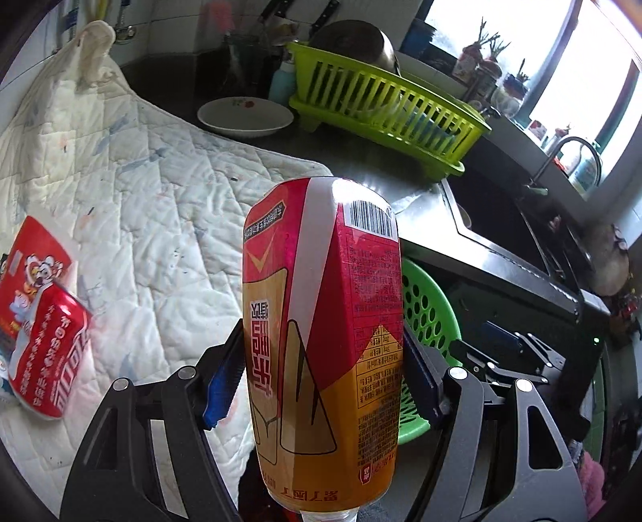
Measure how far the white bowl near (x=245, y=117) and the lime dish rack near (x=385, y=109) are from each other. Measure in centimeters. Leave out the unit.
27.7
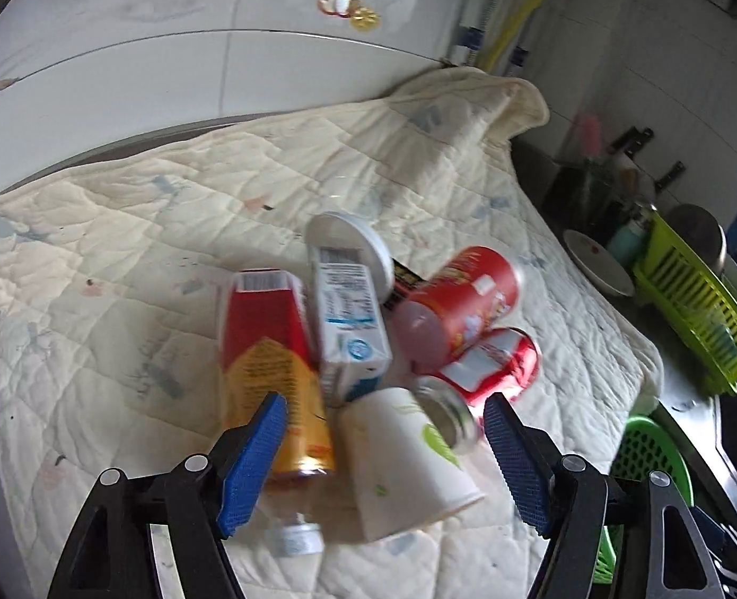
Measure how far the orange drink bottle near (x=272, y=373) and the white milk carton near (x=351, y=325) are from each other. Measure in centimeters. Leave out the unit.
6.1
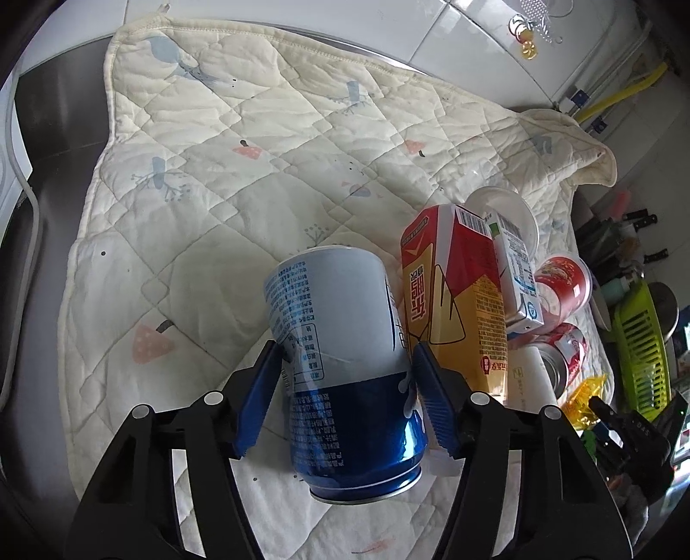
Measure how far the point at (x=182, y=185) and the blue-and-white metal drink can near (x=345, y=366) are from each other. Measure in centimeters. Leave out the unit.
18.1
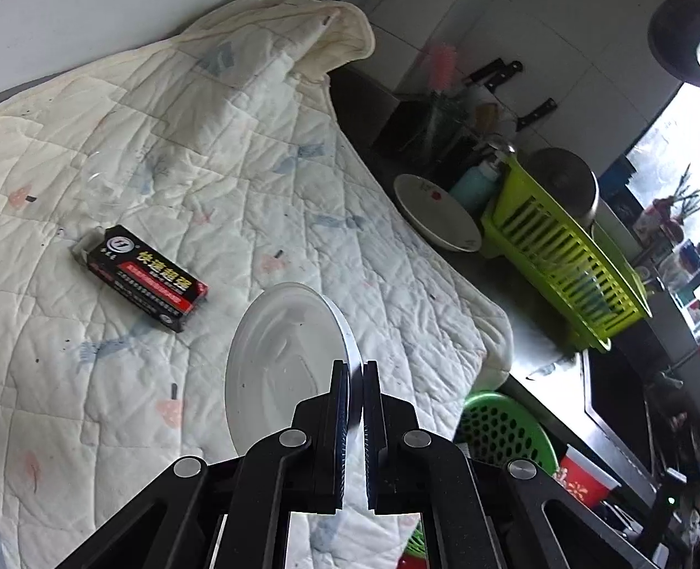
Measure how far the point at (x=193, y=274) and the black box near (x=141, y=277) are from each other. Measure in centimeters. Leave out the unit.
5.7
